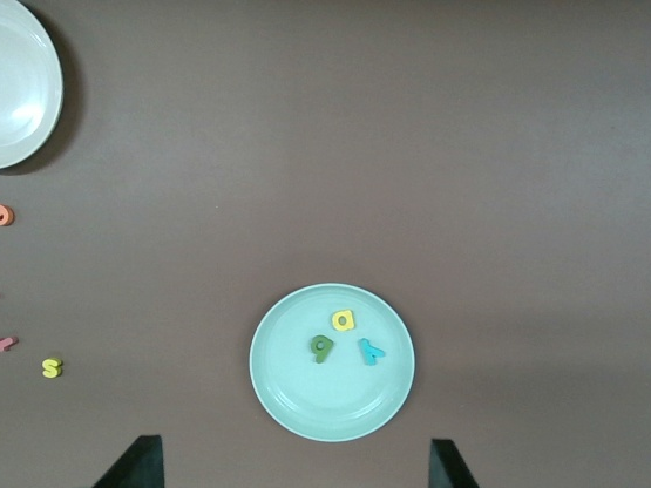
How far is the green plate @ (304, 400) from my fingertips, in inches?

16.6

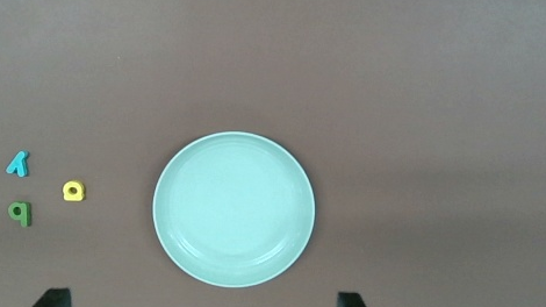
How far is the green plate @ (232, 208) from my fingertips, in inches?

16.1

